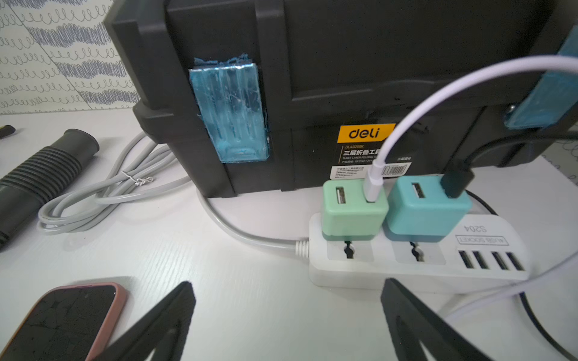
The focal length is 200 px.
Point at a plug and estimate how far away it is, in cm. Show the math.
Location: (424, 212)
Edges: (428, 235), (429, 175)
Size in the image = sqrt((429 - 428)**2 + (235 - 175)**2) = 60 px
True size ~ 4.0 cm
Distance from the camera = focal length * true size / size in the image = 200 * 4.0 / 60 = 13.3 cm
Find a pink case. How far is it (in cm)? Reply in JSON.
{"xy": [103, 336], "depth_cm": 15.8}
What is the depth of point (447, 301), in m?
0.161
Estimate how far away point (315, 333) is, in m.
0.154
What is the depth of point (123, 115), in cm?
43.3
